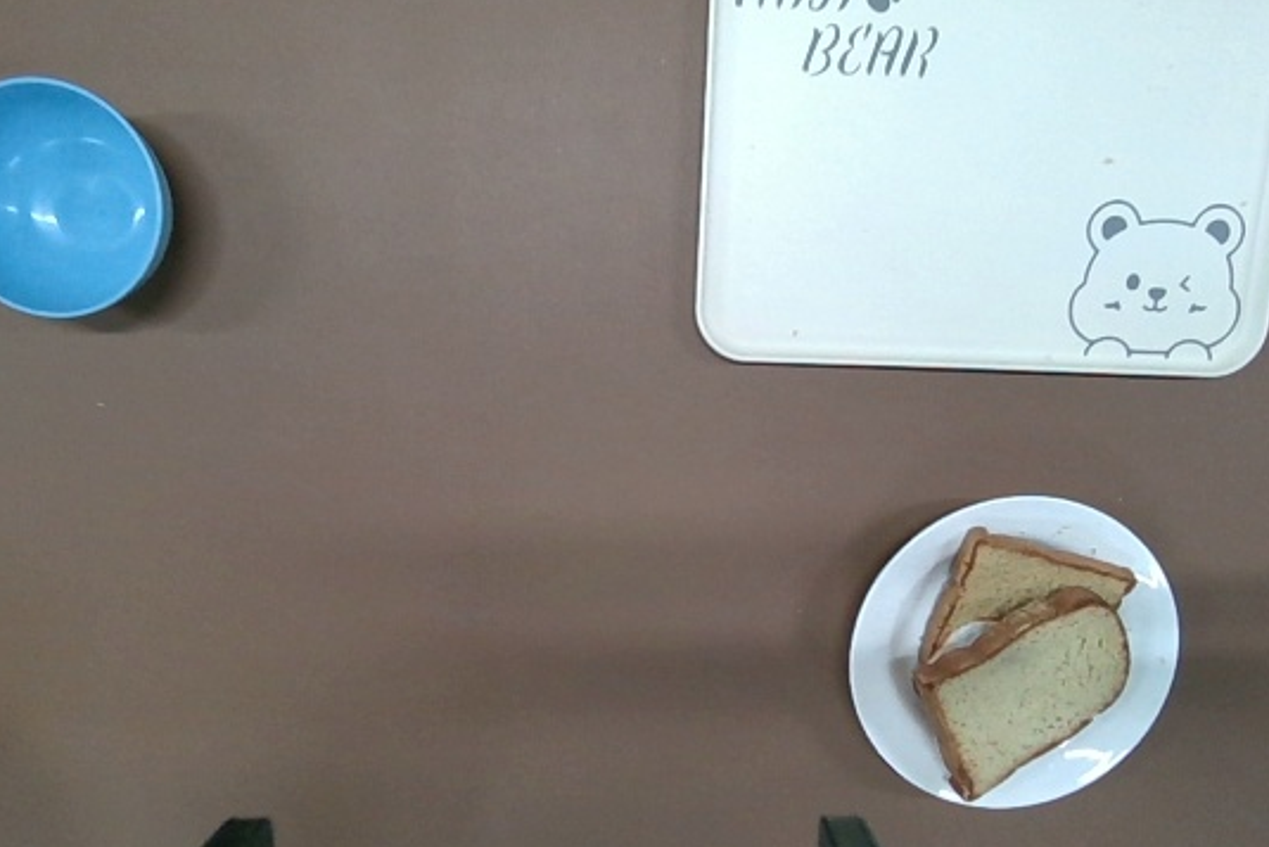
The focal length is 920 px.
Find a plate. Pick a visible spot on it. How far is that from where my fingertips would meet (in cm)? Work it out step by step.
Where the fingertips would meet: at (549, 837), depth ≈ 16.4 cm
Plate: at (902, 596), depth ≈ 62.0 cm
Ahead = object depth − fingertip depth = 62.0 − 16.4 = 45.6 cm
Right of the fingertips ≈ 20.9 cm
Down from the fingertips ≈ 1.0 cm
Distance = √(ahead² + right² + down²) = √(45.6² + 20.9² + 1.0²) = 50.2 cm
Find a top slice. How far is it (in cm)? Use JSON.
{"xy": [1004, 572], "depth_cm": 59.6}
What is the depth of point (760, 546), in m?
0.629
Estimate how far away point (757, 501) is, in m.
0.623
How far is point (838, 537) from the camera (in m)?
0.628
